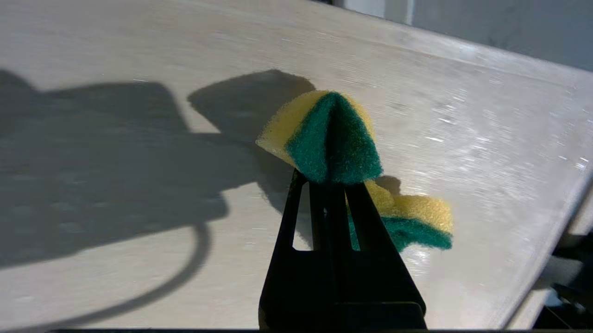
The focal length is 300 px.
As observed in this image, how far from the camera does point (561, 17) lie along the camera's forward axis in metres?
0.42

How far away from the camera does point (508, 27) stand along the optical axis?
0.45 meters

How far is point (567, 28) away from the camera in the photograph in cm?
41.9
